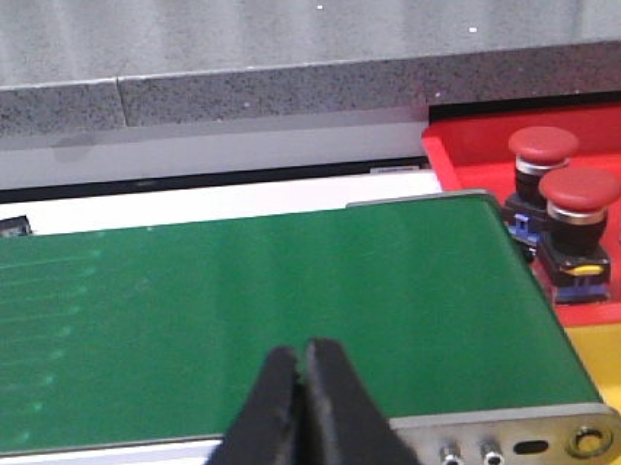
Question: Which is closest to the camera between the surface at (289, 280) and the surface at (531, 121)? Reply in plain English.
Answer: In the depth comparison of the surface at (289, 280) and the surface at (531, 121), the closer one is the surface at (289, 280).

Question: Which is closest to the camera between the surface at (244, 47) and the surface at (420, 325)? Reply in plain English.
Answer: In the depth comparison of the surface at (244, 47) and the surface at (420, 325), the closer one is the surface at (420, 325).

Question: Which is closest to the camera between the surface at (486, 249) and the red tray located at (480, 168)? Reply in plain English.
Answer: In the depth comparison of the surface at (486, 249) and the red tray located at (480, 168), the closer one is the surface at (486, 249).

Question: Please tell me the depth of the surface at (158, 142) as seen from the camera. (in inches) Reply in plain English.
Answer: The surface at (158, 142) has a depth from the camera of 21.6 in.

Question: Tell me if the surface at (147, 41) is nearer to the camera than 11 in. Yes or no?
Answer: no

Question: how far is it the red tray located at (480, 168) to the surface at (147, 41)
(in inches) Reply in plain English.
Answer: From the red tray located at (480, 168) to the surface at (147, 41) it is 11.2 in.

